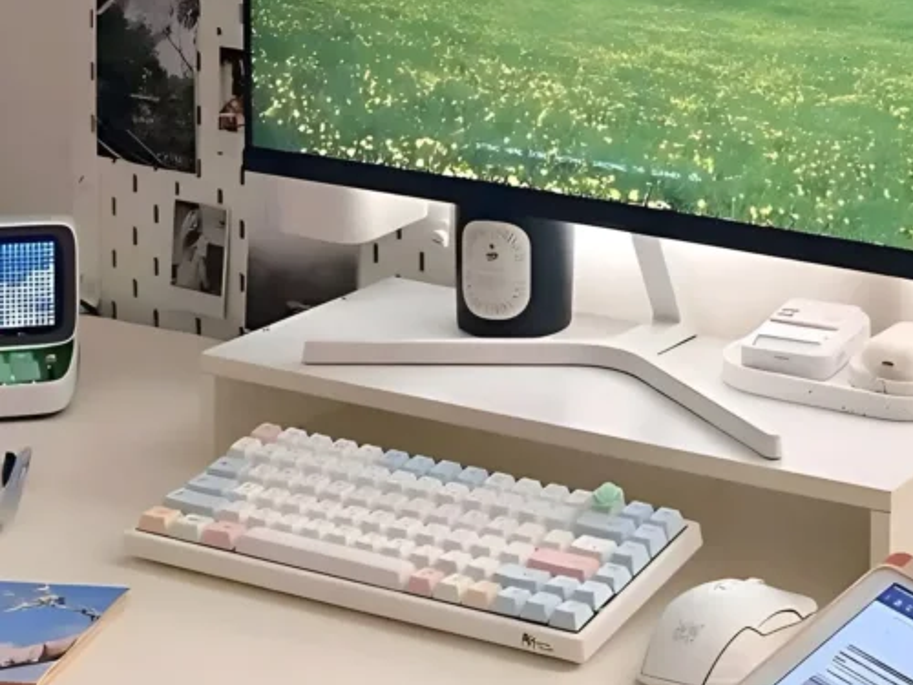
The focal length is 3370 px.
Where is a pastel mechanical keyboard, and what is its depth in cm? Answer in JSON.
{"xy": [422, 543], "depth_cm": 197.1}
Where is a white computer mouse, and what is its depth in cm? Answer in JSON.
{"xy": [718, 636], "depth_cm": 185.9}
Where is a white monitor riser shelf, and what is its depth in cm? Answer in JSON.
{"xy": [619, 410], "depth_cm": 205.1}
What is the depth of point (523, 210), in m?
2.146
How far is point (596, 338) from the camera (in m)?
2.139
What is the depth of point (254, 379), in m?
2.146
